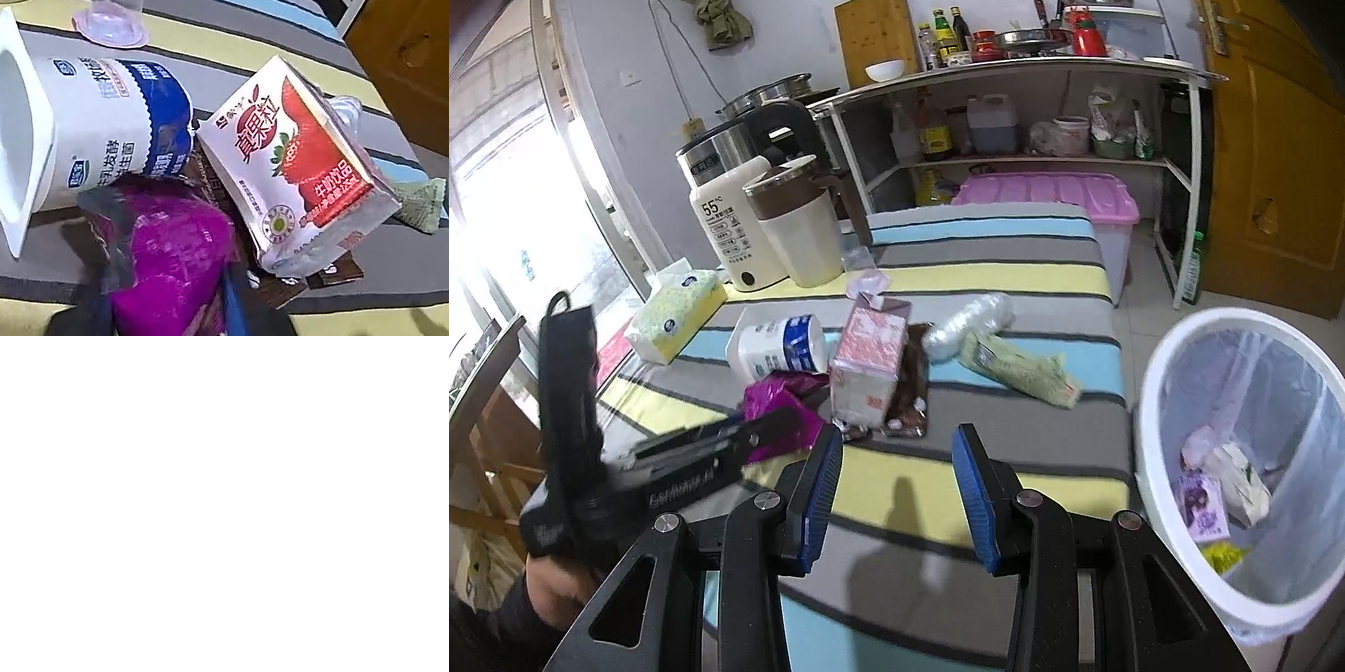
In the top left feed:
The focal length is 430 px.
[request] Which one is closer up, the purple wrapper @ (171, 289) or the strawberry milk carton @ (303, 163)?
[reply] The purple wrapper
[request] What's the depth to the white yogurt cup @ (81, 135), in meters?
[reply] 0.118 meters
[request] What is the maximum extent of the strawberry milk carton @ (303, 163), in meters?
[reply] 0.078 meters
